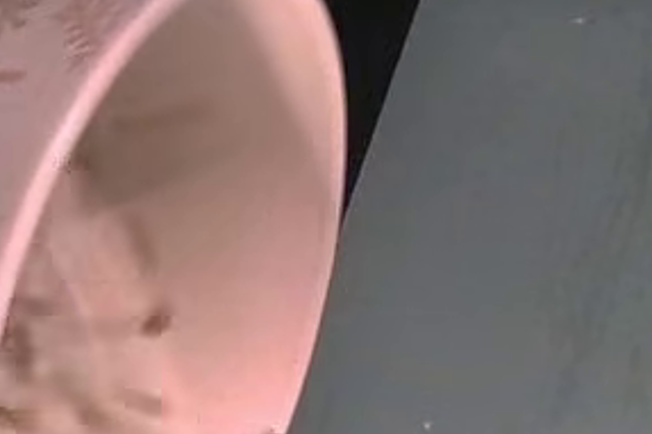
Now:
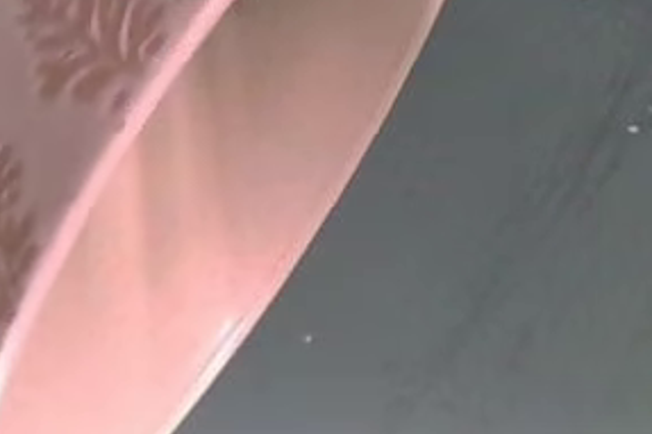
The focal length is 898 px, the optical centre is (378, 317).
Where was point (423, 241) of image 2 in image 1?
[509, 298]
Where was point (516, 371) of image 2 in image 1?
[639, 394]
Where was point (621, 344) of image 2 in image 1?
out of view
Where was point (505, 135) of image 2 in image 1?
[556, 174]
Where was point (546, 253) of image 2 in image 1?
[631, 271]
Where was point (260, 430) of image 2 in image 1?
out of view
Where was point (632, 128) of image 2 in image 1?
out of view
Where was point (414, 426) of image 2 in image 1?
out of view
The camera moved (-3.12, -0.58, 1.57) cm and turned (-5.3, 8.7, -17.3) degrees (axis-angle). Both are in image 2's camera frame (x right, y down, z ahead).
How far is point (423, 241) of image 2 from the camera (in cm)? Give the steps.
In image 1: (509, 298)
Lens distortion: small
Without the rotation = (509, 298) rotated by (5.3, -8.7, 17.3) degrees = (386, 236)
Parallax in x = 386 - 423 = -37 px
Pixels from centre = 386 - 378 = 8 px
Depth = (focal length * move right - pixels from centre * move ahead) / parallax = (898 * (-3.12) - 8 * 1.57) / (-37) = (-2801.76 - 12.56) / (-37) = -2814.32 / (-37) = 76.1 cm
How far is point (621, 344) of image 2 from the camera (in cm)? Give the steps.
In image 1: out of view, so can't triangulate
Depth ≈ 76.8 cm
